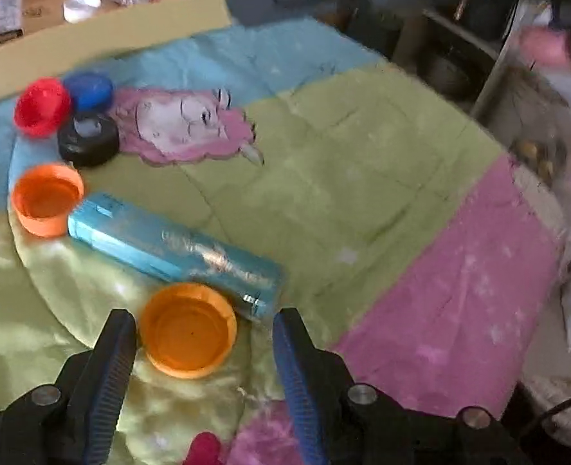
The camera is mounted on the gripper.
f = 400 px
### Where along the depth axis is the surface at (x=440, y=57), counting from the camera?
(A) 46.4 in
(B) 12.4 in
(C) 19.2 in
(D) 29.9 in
A

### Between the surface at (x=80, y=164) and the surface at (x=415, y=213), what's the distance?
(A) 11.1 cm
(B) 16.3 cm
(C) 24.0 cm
B

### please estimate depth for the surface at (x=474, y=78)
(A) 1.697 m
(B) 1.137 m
B

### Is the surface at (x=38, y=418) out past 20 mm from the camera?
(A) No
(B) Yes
B

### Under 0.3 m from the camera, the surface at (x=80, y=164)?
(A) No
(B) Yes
B

